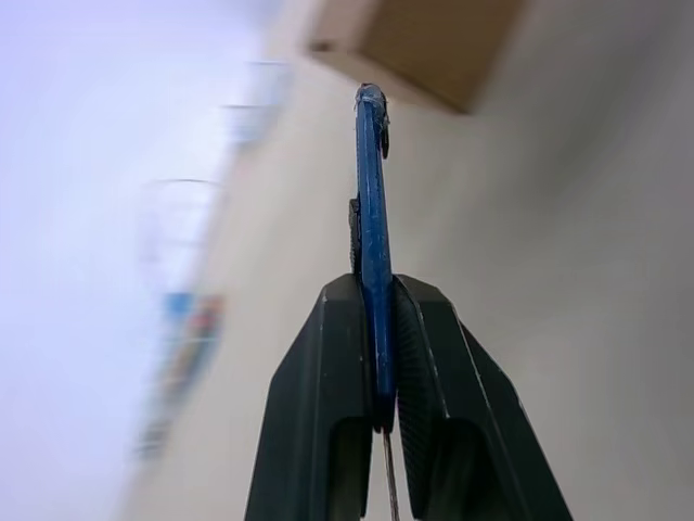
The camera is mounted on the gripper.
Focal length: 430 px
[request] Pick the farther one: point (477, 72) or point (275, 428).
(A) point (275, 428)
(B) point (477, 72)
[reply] (B)
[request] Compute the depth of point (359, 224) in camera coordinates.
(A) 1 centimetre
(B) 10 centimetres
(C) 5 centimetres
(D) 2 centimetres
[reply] (B)
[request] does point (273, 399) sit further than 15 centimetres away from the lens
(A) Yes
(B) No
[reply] (B)
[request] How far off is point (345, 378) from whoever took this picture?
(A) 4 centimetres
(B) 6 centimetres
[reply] (B)
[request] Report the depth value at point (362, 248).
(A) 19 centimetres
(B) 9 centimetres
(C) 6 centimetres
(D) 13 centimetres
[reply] (B)
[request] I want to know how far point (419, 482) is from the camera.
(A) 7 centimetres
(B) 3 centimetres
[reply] (A)
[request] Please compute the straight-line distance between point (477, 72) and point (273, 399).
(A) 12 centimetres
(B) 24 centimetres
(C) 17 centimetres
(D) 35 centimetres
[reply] (C)
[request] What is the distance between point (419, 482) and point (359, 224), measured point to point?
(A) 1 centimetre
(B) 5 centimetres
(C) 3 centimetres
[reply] (B)
